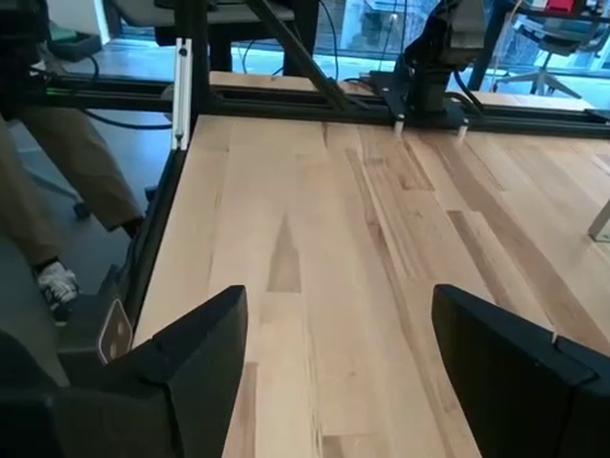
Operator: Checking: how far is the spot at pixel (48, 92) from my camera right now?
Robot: 23.3in.
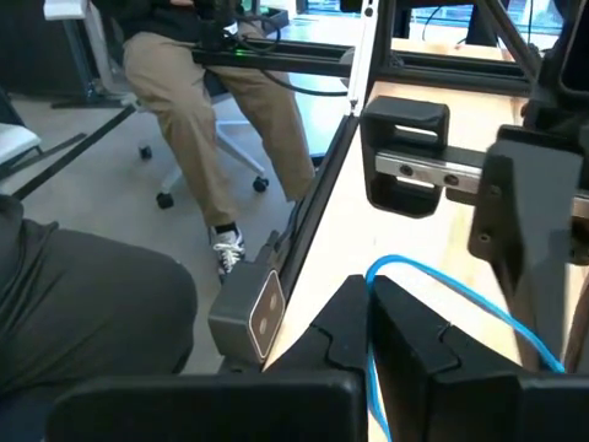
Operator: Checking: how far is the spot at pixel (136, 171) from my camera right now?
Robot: 71.5in.
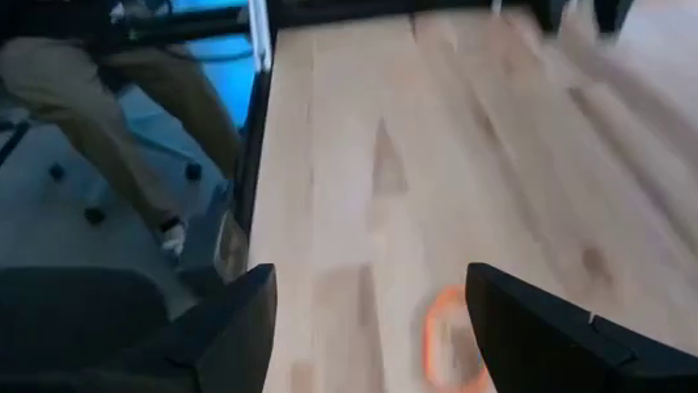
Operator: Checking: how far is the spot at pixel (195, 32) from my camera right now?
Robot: 24.0in.
